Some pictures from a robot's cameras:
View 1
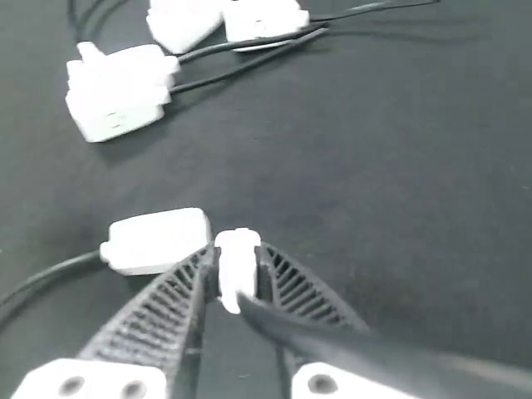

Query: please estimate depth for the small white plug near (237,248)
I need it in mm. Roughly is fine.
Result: 125 millimeters
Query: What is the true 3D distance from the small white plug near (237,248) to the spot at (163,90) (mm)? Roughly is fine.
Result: 158 millimeters
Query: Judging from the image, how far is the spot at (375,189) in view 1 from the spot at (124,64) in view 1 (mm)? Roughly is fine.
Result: 172 millimeters
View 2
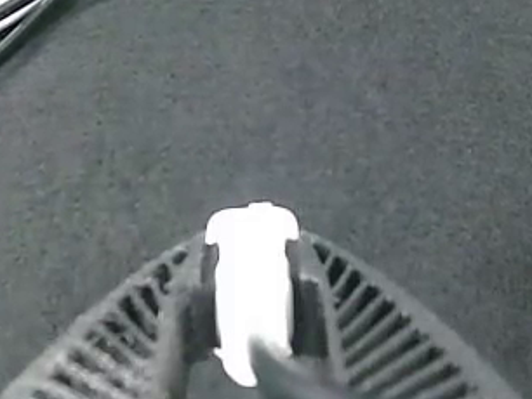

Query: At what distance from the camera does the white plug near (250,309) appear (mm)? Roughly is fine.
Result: 120 millimeters
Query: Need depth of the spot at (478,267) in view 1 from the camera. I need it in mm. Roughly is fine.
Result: 202 millimeters
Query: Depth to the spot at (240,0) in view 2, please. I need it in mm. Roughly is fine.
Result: 276 millimeters
